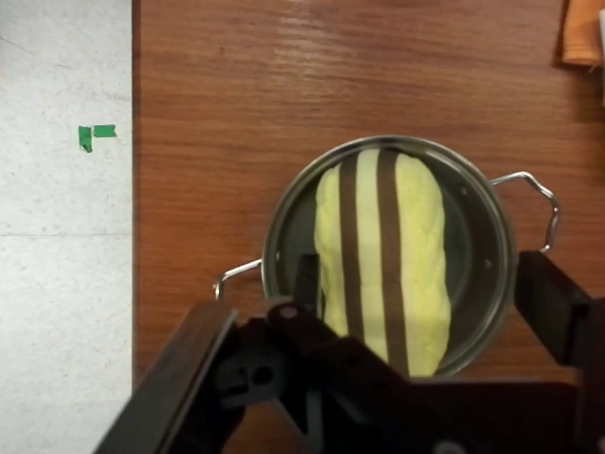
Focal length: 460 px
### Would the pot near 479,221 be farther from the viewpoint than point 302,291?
Yes

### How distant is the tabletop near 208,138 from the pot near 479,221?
123 millimeters

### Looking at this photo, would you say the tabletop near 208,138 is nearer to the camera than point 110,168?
Yes

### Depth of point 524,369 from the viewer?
221 millimeters

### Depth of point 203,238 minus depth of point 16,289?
-745 millimeters

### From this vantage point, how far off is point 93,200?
943 millimeters

